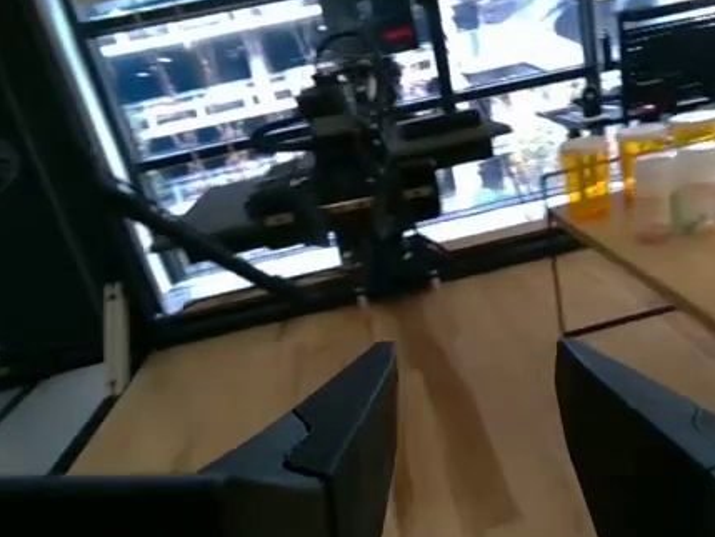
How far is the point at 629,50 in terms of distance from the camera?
7.158 feet

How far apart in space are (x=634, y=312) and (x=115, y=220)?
650 mm

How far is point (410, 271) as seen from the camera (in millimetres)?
773

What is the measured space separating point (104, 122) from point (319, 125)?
0.380 m

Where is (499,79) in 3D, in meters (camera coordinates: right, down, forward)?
(0.817, -1.089, 3.018)

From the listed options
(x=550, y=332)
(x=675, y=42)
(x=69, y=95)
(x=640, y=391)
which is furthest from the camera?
(x=675, y=42)

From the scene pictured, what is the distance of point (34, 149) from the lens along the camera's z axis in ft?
2.354

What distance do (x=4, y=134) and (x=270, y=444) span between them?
2.608 feet

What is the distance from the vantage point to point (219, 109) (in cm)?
274.8

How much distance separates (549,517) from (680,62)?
8.204 ft

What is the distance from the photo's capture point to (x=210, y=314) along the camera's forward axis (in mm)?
826

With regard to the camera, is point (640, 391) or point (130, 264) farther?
point (130, 264)

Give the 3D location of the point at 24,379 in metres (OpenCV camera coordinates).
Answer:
(-0.459, 0.155, 0.820)

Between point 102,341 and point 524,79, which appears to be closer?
point 102,341

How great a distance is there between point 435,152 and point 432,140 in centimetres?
3.8

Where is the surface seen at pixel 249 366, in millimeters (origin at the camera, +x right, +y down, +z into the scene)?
(-129, 119, 685)

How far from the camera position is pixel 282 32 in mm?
2664

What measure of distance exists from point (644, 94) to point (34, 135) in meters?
2.293

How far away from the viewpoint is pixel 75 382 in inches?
30.30

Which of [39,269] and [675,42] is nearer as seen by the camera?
[39,269]

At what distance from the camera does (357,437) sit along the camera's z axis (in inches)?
2.70

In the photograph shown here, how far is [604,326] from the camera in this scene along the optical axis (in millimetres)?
556

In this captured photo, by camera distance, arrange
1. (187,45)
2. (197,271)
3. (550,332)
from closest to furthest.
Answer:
1. (550,332)
2. (197,271)
3. (187,45)
